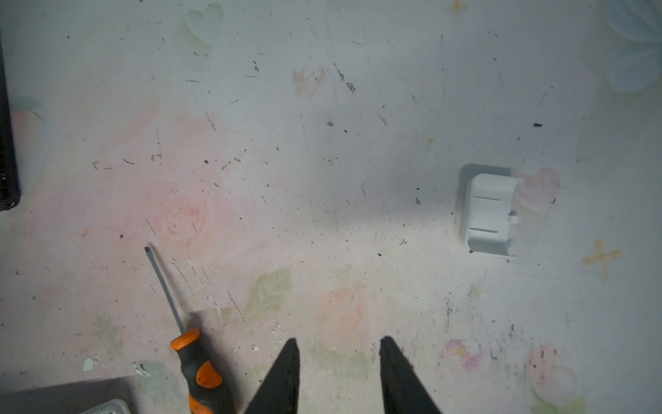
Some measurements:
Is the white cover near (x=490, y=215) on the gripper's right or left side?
Right, I think.

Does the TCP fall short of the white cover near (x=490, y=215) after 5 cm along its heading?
yep

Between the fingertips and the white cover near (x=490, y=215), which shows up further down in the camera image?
In the camera image, the fingertips appear further down.

